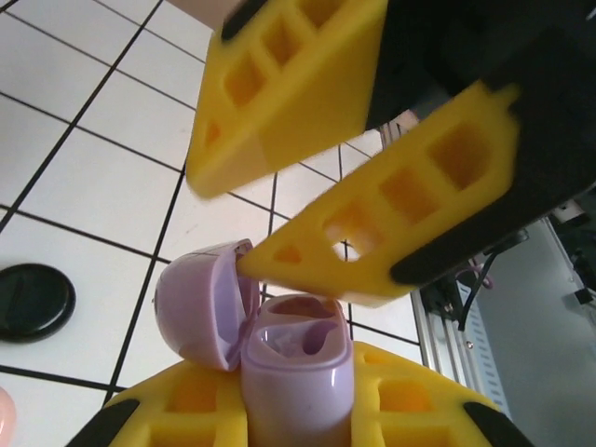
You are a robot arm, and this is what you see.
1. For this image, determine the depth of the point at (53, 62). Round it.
~34 centimeters
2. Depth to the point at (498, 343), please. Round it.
~51 centimeters
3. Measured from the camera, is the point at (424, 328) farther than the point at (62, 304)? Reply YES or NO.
YES
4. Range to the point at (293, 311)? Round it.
~8 centimeters
